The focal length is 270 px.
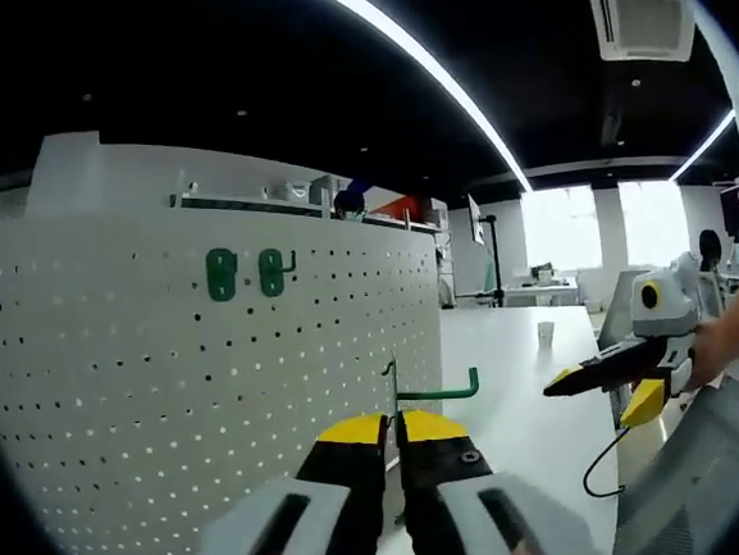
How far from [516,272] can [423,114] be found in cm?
266.4

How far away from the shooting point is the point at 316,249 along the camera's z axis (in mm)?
288

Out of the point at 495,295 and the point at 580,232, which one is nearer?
the point at 495,295

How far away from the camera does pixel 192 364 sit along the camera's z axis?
181 millimetres

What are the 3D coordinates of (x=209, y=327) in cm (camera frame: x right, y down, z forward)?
(-13.5, 4.0, 19.6)

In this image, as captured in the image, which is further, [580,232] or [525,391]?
[580,232]

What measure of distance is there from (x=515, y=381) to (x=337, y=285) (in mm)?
578

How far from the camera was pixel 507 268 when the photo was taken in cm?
493.6

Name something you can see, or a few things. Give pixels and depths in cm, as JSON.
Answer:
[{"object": "pegboard", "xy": [168, 382], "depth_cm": 16.1}]

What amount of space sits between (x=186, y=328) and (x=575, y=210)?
6068 mm

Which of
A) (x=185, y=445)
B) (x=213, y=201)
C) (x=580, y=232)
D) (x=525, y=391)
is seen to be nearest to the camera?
(x=185, y=445)

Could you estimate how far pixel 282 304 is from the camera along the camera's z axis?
25.3 cm

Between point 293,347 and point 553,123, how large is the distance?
13.704 feet

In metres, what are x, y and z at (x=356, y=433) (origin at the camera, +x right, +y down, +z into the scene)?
(-0.005, 0.055, 0.085)

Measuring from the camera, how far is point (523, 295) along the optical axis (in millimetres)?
3093

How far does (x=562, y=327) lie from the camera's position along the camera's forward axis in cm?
101.8

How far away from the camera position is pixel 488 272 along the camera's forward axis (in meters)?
2.116

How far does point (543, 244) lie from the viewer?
4.583 meters
